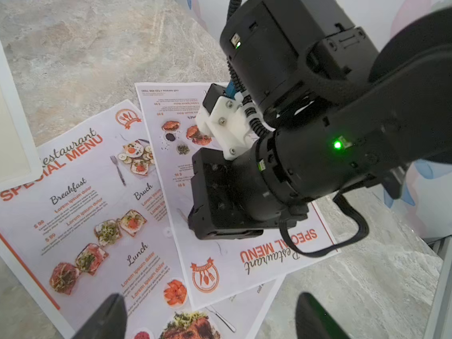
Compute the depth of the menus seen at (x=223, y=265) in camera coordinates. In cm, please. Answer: About 29.7 cm.
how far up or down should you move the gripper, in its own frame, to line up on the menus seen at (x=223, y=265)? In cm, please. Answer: Down by 15.1 cm.
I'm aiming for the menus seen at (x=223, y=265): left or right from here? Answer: Right.
